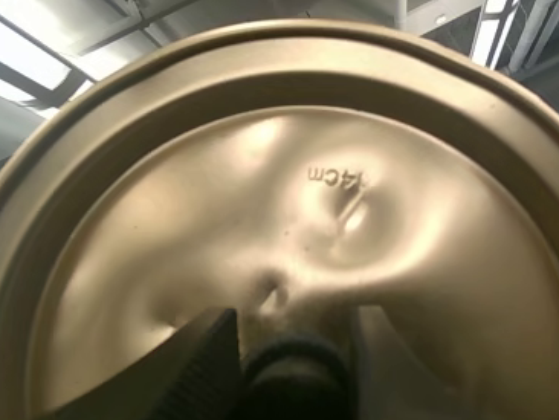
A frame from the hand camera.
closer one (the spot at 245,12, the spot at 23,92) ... The spot at 23,92
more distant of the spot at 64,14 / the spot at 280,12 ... The spot at 280,12
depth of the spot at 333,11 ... 2.27 metres
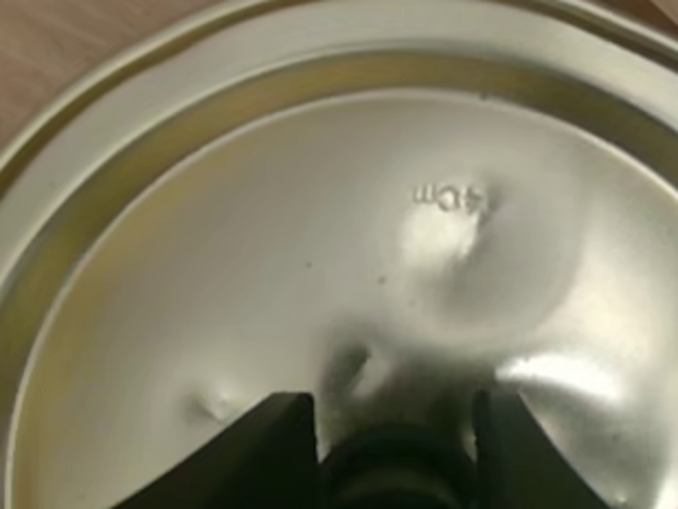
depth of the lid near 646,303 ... 0.14 metres
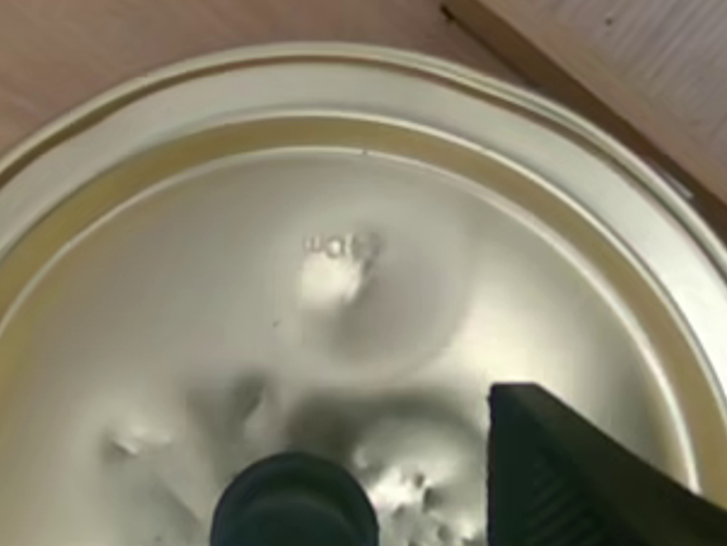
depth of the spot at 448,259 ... 0.17 metres
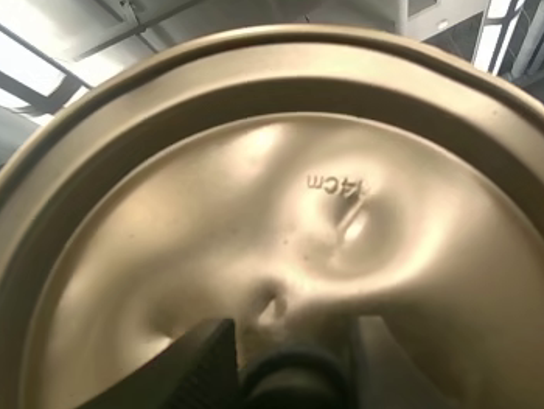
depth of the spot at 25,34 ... 1.64 metres
